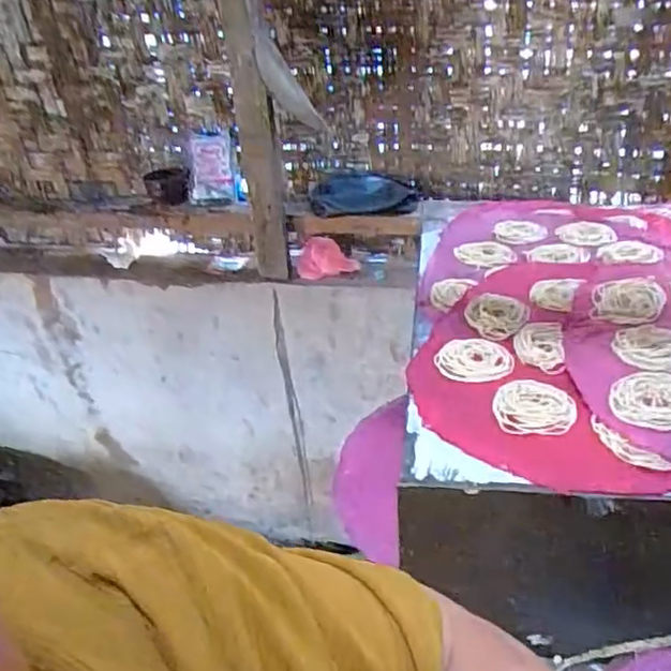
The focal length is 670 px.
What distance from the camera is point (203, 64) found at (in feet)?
3.984

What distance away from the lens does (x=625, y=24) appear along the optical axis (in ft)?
3.654

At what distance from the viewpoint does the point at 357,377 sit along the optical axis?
1430 mm

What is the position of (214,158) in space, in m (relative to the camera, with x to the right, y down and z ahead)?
(-0.235, -0.346, 1.300)

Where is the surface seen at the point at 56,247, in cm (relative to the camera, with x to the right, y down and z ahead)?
(-56.4, -17.9, 134.6)

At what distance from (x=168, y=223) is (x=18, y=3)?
458 millimetres

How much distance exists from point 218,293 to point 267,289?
0.344ft

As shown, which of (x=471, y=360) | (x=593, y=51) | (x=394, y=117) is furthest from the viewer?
(x=394, y=117)

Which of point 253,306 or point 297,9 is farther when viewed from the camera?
point 253,306

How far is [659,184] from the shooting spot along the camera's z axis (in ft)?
3.939

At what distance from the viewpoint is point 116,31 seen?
1207mm

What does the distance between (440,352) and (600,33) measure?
2.510 feet

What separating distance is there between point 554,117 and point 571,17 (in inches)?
6.47

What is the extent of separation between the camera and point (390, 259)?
1345mm

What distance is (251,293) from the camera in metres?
1.323

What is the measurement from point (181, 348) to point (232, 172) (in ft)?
1.275

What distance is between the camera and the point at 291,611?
0.281 metres

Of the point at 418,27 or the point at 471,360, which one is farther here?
the point at 418,27

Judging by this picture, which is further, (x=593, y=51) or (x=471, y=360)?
(x=593, y=51)

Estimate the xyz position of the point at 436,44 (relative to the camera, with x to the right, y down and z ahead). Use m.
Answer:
(0.182, -0.524, 1.200)

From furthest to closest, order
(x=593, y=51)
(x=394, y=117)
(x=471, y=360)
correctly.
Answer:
(x=394, y=117), (x=593, y=51), (x=471, y=360)

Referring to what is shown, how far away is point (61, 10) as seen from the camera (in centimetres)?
119.4

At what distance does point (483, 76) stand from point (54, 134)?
2.727ft
